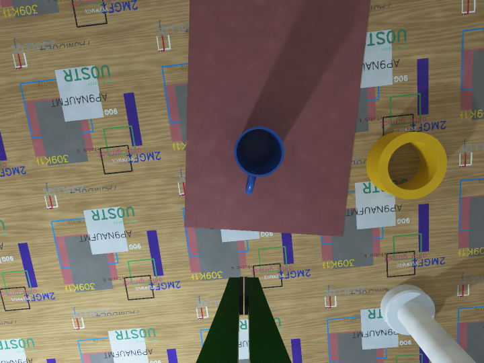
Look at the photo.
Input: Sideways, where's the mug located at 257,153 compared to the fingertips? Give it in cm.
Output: right: 2.5 cm
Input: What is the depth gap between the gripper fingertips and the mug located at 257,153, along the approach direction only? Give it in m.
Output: approximately 0.363 m
